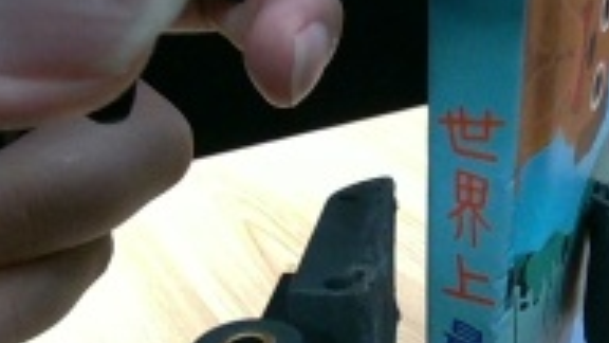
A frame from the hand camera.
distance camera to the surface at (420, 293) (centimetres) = 33
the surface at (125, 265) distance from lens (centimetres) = 36
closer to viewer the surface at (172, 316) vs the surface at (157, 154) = surface at (157, 154)
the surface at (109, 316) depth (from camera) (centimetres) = 32
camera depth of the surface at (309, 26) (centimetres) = 13
